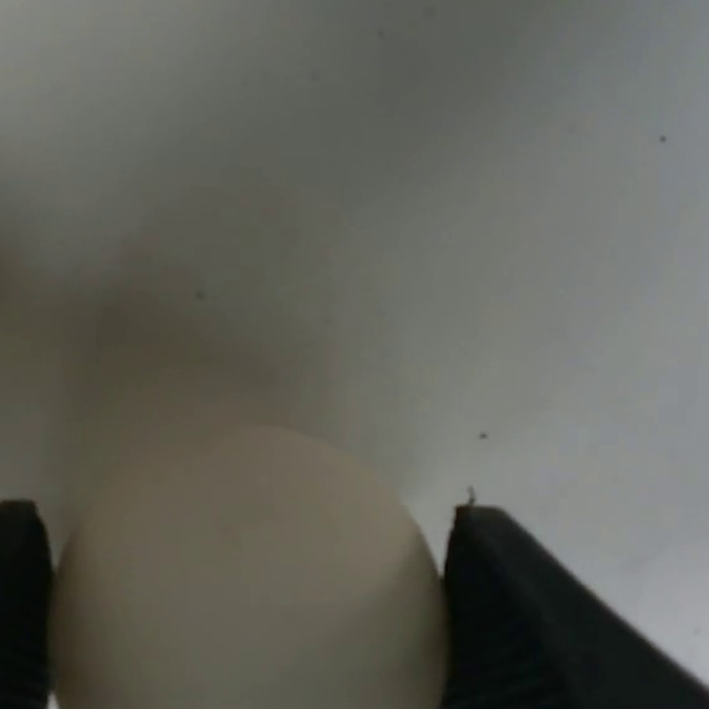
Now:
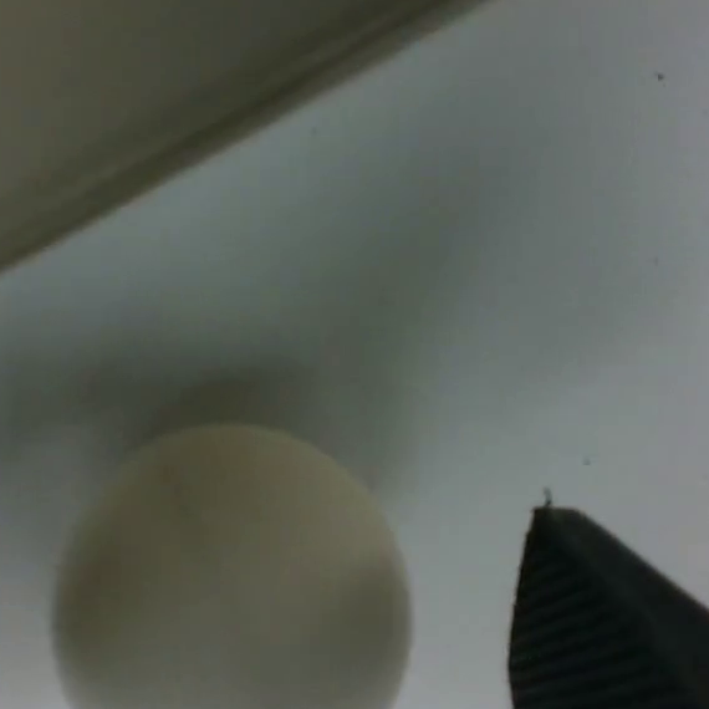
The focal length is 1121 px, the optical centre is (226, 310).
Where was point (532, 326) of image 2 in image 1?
[170, 119]
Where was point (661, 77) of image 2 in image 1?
out of view
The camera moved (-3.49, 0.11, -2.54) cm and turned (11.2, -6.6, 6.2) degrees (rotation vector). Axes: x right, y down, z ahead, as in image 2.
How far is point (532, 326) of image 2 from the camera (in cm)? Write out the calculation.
Same point in image 1: (170, 119)
Lens distortion: small
Without the rotation = (170, 119) rotated by (-11.2, 6.6, -6.2) degrees = (291, 340)
Parallax in x = 291 - 532 = -241 px
Pixels from centre = 291 - 226 = 65 px
Depth = (focal length * move right - pixels from centre * move ahead) / parallax = (1121 * (-3.49) - 65 * (-2.54)) / (-241) = (-3912.29 - (-165.1)) / (-241) = -3747.19 / (-241) = 15.5 cm
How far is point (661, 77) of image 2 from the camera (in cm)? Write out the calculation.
Same point in image 1: out of view, so can't triangulate
Estimated depth ≈ 16.3 cm
